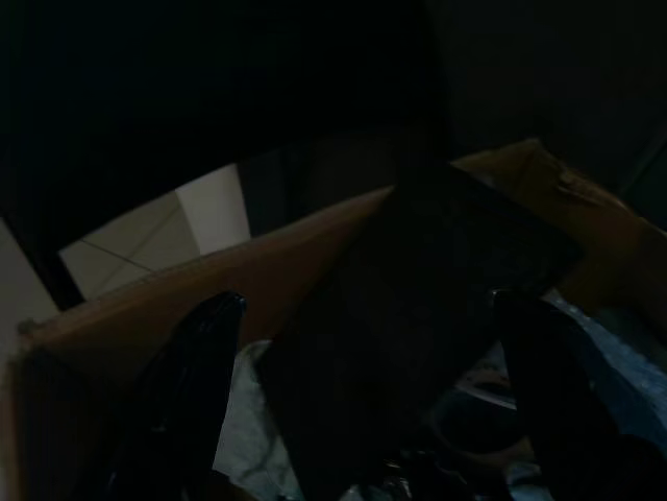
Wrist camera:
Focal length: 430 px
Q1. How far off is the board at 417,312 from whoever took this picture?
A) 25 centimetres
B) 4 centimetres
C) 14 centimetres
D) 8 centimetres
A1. A)

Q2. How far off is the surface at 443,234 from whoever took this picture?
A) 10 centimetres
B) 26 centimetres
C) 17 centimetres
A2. B)

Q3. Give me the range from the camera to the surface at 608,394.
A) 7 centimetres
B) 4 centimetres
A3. A)

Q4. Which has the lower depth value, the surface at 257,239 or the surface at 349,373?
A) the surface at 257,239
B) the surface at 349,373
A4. B)

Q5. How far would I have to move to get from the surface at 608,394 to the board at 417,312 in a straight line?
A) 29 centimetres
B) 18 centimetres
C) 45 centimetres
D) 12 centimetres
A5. B)

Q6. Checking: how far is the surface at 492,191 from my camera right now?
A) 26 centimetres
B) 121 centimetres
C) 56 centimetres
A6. A)

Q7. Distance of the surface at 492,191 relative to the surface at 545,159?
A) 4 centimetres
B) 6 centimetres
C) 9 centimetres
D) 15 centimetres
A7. D)

